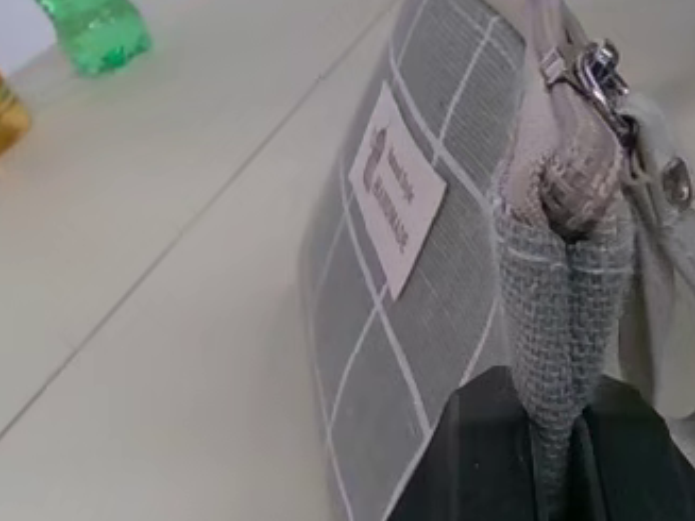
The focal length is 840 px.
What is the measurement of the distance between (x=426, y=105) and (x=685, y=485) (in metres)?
0.120

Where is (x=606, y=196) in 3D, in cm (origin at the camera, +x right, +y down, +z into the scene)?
(2.3, -0.6, 7.3)

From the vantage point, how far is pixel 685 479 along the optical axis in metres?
0.066

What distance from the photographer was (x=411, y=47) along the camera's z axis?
0.623ft

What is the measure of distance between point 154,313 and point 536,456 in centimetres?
25.3

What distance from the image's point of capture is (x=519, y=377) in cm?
7.6

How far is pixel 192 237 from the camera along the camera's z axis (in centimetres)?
34.8

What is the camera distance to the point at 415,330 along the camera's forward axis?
0.159m

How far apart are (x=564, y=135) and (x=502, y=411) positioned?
0.086ft

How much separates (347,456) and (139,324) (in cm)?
14.2

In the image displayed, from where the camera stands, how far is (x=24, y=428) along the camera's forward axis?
284mm

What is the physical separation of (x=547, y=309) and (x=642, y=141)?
0.020 metres

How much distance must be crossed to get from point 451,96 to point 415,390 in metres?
0.056

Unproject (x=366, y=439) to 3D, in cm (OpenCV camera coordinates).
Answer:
(0.4, 3.8, 17.8)

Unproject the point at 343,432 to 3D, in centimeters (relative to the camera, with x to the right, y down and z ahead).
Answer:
(-0.1, 4.0, 19.5)

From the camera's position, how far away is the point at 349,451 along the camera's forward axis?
187 mm

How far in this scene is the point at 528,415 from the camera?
0.245ft

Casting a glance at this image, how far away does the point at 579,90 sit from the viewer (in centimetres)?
8.2
